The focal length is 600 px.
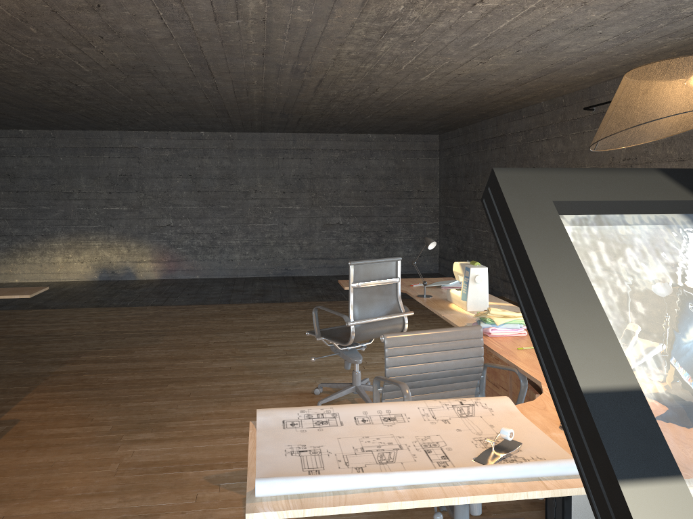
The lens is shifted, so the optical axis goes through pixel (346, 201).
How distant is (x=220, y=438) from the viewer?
3.52 metres

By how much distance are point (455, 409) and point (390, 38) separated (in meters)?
2.82

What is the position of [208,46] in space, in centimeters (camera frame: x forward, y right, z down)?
(436, -100, -113)

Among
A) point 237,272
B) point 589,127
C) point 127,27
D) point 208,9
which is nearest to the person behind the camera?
point 208,9

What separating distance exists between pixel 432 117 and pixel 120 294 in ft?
17.5

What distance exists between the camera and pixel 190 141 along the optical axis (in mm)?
10533

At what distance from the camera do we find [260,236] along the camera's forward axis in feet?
35.2

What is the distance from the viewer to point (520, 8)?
11.3 ft

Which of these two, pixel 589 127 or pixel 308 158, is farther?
pixel 308 158

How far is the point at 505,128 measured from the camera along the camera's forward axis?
8.13 m

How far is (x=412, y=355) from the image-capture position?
8.30 feet

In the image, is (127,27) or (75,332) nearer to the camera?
(127,27)

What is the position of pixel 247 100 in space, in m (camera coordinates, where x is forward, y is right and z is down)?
(6.91, -1.15, -1.17)

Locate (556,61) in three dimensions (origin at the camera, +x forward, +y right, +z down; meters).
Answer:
(4.85, 1.71, -1.14)

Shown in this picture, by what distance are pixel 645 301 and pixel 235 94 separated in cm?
1520

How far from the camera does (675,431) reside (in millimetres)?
15986

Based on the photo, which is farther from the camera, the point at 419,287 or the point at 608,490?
the point at 419,287

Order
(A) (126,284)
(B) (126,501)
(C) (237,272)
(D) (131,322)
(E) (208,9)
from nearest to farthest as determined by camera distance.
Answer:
1. (B) (126,501)
2. (E) (208,9)
3. (D) (131,322)
4. (A) (126,284)
5. (C) (237,272)

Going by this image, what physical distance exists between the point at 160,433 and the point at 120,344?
232 cm

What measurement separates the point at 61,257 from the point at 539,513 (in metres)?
9.51

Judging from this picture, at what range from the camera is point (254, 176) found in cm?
1070

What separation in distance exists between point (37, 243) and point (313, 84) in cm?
681

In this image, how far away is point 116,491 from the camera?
290 centimetres
